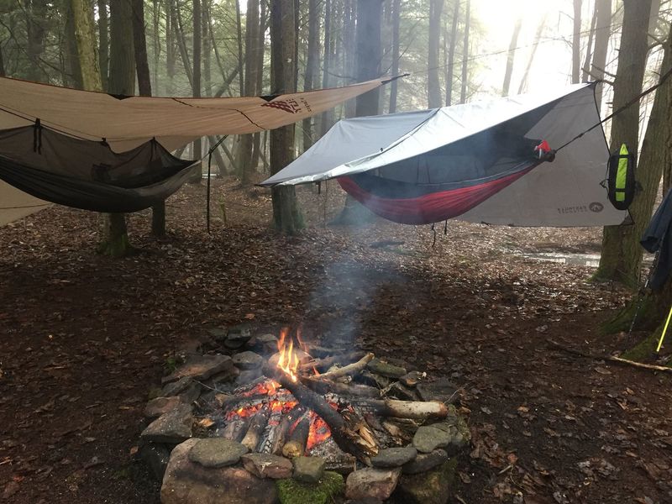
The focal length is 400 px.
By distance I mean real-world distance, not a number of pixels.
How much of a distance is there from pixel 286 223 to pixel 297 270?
1236 millimetres

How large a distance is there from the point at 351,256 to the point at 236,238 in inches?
58.5

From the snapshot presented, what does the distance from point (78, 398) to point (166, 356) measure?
0.54m

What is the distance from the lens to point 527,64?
17906mm

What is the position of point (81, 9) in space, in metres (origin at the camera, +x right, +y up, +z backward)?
(-2.25, 2.15, -3.54)

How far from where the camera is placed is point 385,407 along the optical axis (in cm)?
205

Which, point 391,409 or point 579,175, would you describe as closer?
point 391,409

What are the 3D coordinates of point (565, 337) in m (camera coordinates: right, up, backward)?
(1.68, -0.62, -2.92)

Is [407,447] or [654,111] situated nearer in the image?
[407,447]

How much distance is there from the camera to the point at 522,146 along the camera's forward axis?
156 inches

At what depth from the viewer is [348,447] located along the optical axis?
6.07 feet

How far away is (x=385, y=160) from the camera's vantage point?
3162 mm

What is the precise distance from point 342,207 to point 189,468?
6.56 m

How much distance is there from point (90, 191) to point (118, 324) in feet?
3.36

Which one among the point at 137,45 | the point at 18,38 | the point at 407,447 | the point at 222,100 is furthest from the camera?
the point at 18,38

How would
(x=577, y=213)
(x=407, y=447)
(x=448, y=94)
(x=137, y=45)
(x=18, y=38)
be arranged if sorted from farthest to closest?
(x=448, y=94) > (x=18, y=38) > (x=137, y=45) > (x=577, y=213) > (x=407, y=447)

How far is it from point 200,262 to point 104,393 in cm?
209

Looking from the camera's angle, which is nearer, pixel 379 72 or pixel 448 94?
pixel 379 72

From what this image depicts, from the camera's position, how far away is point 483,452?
195 cm

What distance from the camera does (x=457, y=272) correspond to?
4691 mm

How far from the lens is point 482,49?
1828 cm

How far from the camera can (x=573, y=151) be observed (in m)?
3.71

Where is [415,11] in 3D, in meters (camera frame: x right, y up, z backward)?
(2.82, 8.55, -14.15)
